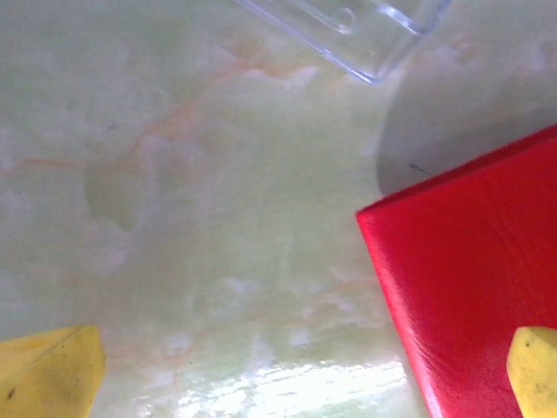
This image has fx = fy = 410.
Query: i need the depth for pixel x=174, y=235
Result: ~120 mm
Query: What depth would a depth sensor at the camera report for pixel x=228, y=122?
Result: ~119 mm
Query: How far away does pixel x=199, y=166 sit from the point where this was shot?
Result: ~119 mm
Query: is pixel x=182, y=264 further away than 200 mm from cam
Return a boolean.
Result: false
Query: Tell me the distance from the viewpoint to pixel x=483, y=298.
Result: ~111 mm
